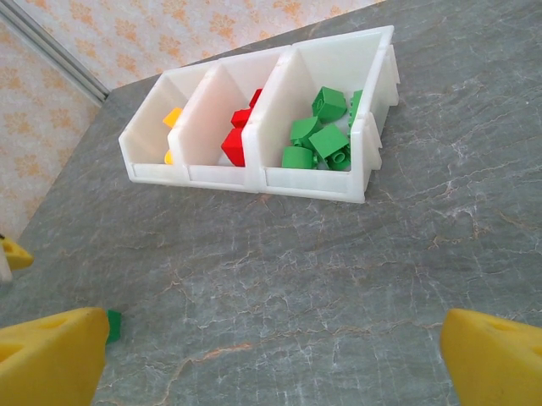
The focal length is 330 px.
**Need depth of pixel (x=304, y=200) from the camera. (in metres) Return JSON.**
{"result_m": 0.368}

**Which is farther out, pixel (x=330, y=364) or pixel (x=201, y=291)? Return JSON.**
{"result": "pixel (x=201, y=291)"}

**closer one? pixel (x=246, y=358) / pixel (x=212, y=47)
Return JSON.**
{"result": "pixel (x=246, y=358)"}

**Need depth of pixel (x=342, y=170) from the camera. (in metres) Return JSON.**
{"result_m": 0.357}

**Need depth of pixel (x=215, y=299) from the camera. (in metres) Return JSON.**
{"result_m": 0.353}

